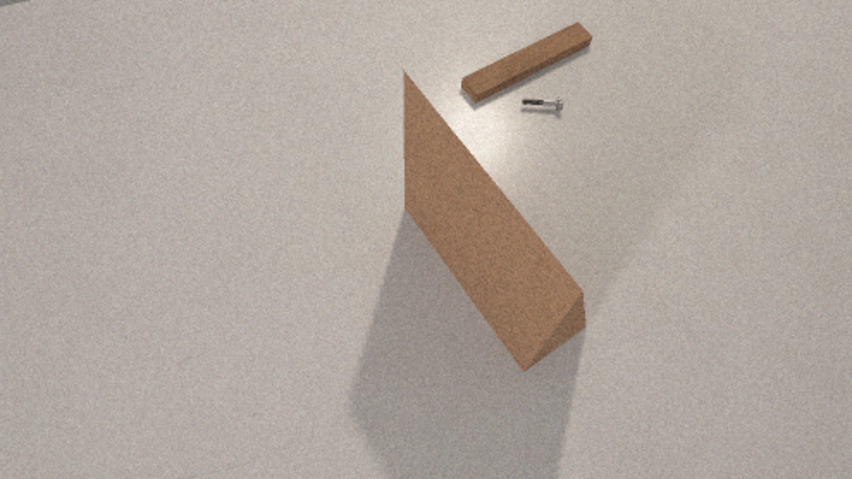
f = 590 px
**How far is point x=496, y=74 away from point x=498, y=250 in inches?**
8.7

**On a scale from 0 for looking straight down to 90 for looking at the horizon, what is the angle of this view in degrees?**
26

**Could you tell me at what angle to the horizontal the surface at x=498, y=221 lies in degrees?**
90

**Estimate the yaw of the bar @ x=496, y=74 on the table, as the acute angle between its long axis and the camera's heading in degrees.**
54

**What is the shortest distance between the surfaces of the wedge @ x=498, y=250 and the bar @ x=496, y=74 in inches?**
2.8

